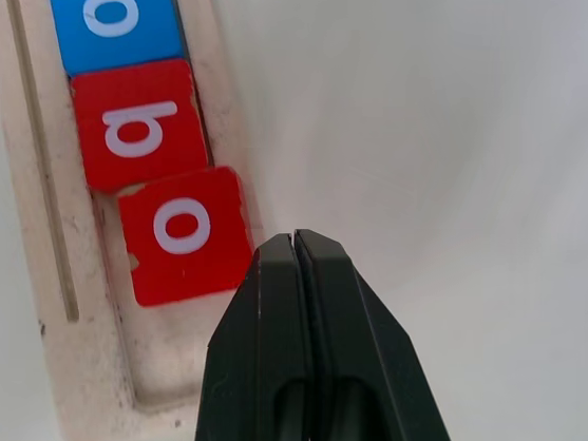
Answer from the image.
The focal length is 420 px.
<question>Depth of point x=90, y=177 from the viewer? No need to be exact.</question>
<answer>Looks like 4 in.</answer>
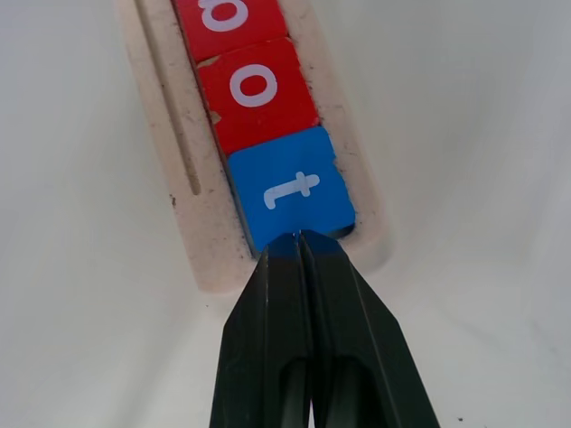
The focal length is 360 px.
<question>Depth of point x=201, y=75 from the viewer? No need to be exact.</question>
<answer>Looks like 4 in.</answer>
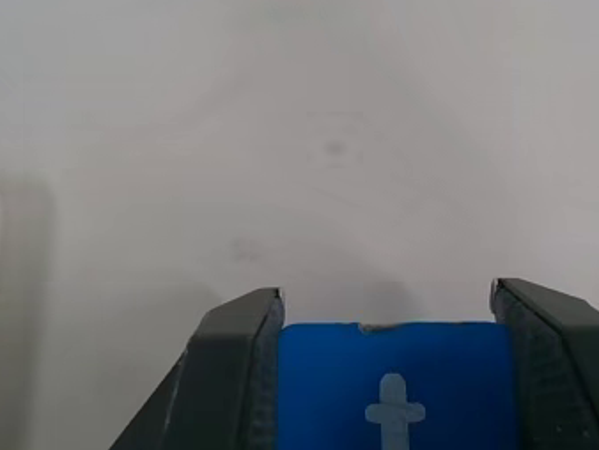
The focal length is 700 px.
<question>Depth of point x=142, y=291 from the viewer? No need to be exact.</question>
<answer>Looks like 5 in.</answer>
